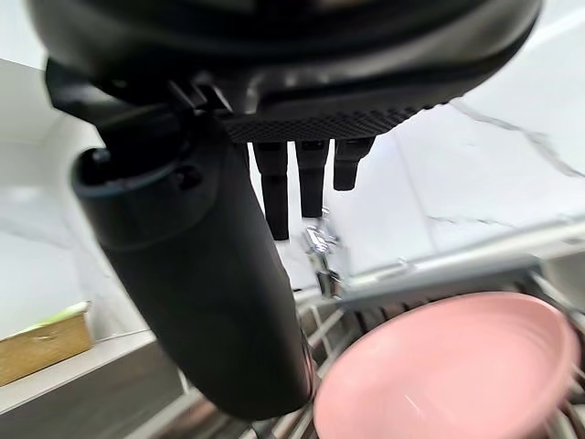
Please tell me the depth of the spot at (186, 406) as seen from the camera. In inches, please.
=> 7.8 in
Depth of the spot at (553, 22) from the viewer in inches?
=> 12.9 in
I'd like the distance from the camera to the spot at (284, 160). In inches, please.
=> 5.2 in
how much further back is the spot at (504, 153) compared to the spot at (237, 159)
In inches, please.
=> 12.3 in
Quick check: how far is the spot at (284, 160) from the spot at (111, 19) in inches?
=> 3.8 in
